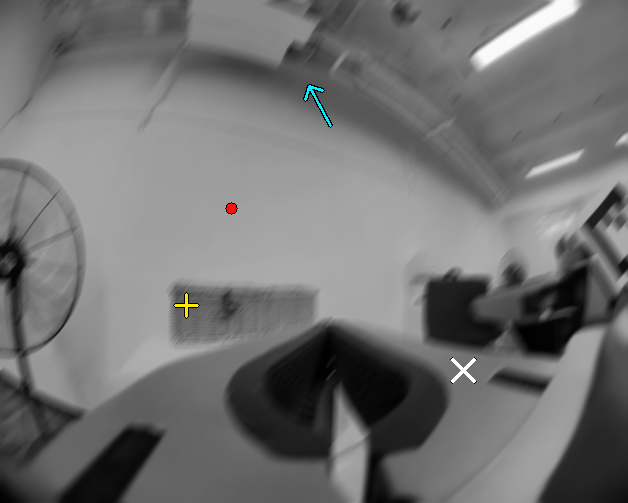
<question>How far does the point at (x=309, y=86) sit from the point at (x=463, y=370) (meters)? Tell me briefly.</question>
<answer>Somewhere around 2.39 m.</answer>
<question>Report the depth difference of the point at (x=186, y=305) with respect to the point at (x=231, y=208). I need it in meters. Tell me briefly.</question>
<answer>Close to -0.84 m.</answer>
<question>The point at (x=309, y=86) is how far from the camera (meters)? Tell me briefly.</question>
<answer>1.55 m, roughly.</answer>
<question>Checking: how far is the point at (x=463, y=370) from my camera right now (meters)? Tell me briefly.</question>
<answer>0.05 m from the camera.</answer>
